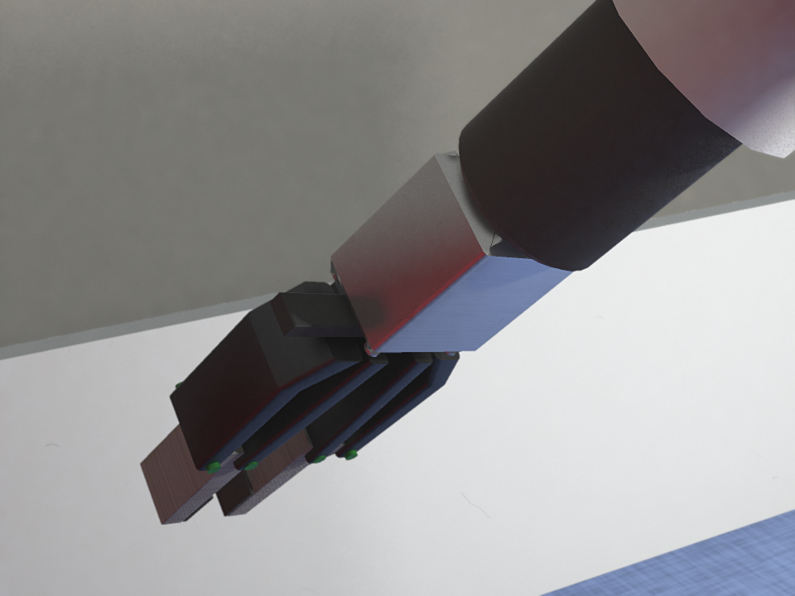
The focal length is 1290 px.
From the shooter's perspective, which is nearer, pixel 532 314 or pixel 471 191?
pixel 471 191

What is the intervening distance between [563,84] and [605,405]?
611mm

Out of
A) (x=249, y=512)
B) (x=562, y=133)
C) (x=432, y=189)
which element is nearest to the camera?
(x=562, y=133)

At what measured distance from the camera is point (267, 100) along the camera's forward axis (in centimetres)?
250.0

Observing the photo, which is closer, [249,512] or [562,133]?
[562,133]

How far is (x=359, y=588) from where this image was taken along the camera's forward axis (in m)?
0.847

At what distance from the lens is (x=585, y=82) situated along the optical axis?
1.021 feet

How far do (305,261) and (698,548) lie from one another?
1718 mm

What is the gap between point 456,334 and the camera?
1.229ft

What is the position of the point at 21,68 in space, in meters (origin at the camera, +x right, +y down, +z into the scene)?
(-0.677, -0.414, 2.335)

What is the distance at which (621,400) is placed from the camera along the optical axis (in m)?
0.910

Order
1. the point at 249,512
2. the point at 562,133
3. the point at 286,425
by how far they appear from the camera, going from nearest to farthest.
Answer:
the point at 562,133 < the point at 286,425 < the point at 249,512

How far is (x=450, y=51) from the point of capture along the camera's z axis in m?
2.593

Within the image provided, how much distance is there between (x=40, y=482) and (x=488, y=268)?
45.5cm

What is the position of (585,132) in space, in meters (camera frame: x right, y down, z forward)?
(0.045, -0.040, 0.313)

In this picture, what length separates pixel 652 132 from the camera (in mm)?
307

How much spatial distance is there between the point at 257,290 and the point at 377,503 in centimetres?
179.9

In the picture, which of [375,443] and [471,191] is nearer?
[471,191]

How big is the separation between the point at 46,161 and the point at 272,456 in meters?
2.075

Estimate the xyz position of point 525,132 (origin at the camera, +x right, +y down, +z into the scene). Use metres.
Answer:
(0.032, -0.041, 0.323)

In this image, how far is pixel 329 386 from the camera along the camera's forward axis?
384 millimetres

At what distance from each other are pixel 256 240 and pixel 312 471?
5.900 feet

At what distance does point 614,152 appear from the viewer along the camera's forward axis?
0.313 m
